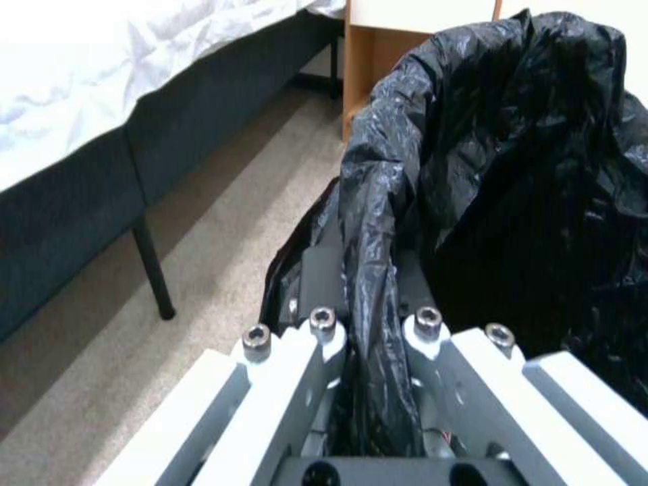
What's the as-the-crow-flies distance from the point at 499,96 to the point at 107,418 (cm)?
Just about 61.3 cm.
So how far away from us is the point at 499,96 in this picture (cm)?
About 18.2 cm from the camera.
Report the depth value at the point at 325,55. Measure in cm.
It's about 135.2 cm away.
